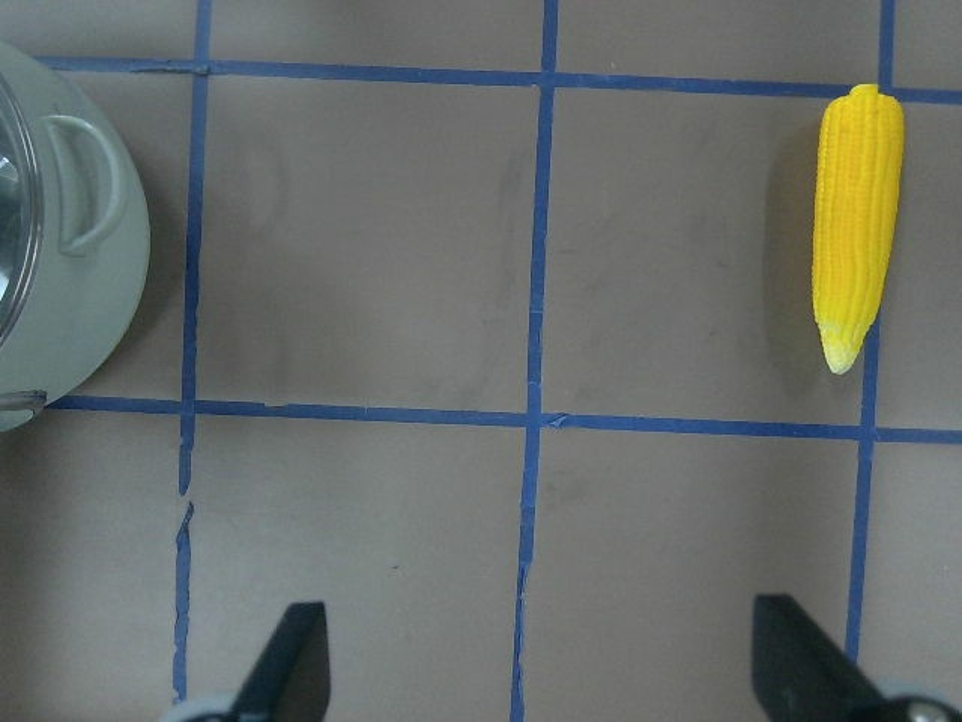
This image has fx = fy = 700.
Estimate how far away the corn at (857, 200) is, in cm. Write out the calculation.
True size ≈ 18.5 cm
Edge pixels: (847, 369), (864, 84)
Size in the image = √((864 - 847)² + (369 - 84)²) = 286 px
Depth = focal length × true size / size in the image = 700 × 18.5 / 286 = 45.3 cm
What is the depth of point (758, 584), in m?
0.499
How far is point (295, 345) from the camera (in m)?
0.491
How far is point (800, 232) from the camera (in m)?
0.488
